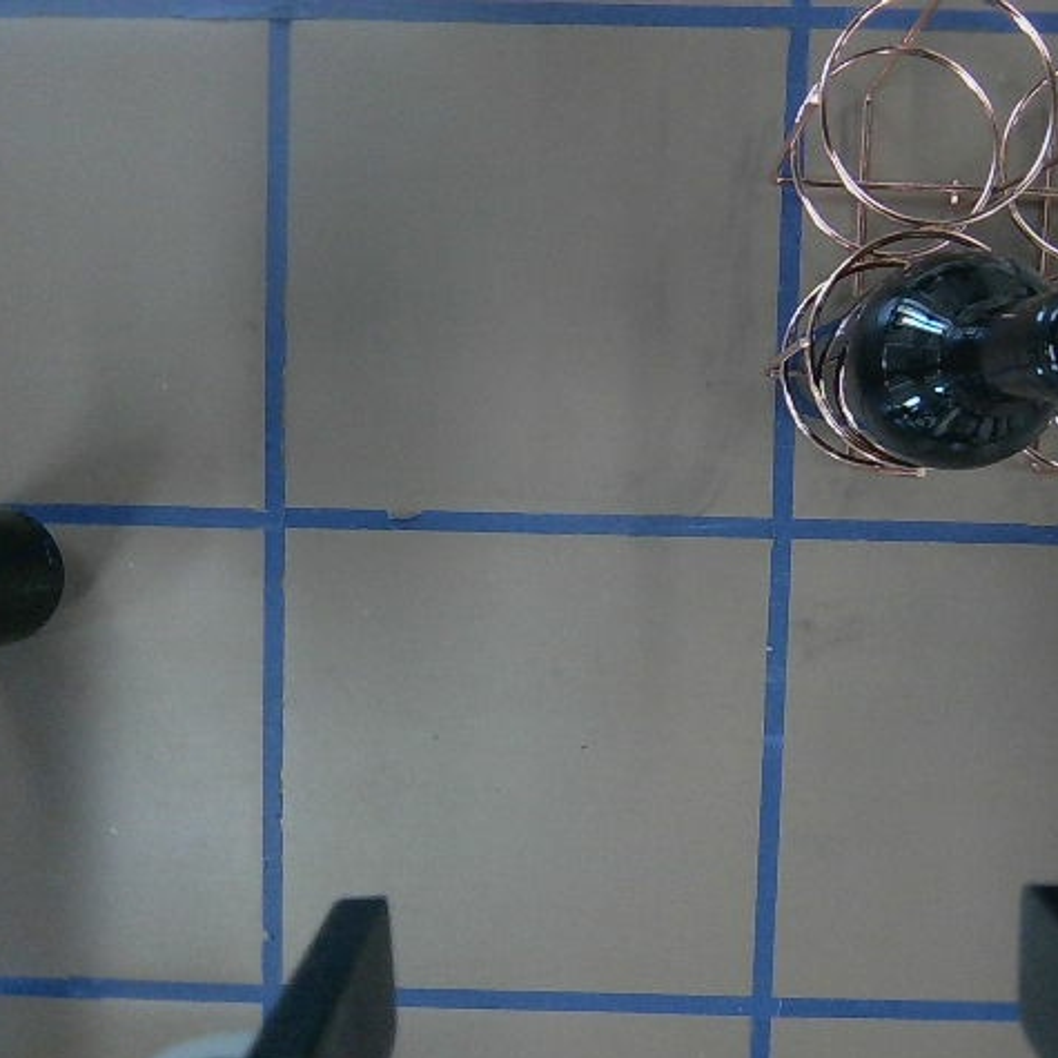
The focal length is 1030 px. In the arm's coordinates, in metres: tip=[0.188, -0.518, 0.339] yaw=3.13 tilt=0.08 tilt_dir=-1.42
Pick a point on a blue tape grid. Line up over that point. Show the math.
Blue tape grid: at (609, 1001)
Going straight down, the gripper lands at: (658, 642)
Gap right in the image ≈ -0.028 m
Gap up in the image ≈ -0.181 m
Image right, in the arm's axes = (cos(yaw), sin(yaw)) = (cos(3.13), sin(3.13)) = (-1.000, 0.012)
Image up, in the arm's axes = (-sin(yaw), cos(yaw)) = (-0.012, -1.000)
Move = gap right * image right + gap up * image up = -0.028 * (-1.000, 0.012) + (-0.181) * (-0.012, -1.000) = (0.030, 0.181) m
New position = tip + move = (0.188, -0.518) + (0.030, 0.181) = (0.218, -0.337) m
Length of the move = sqrt(0.030^2 + 0.181^2) = 0.183 m
Already lined up (within 0.02 m)? 0.183 >= 0.02, so no
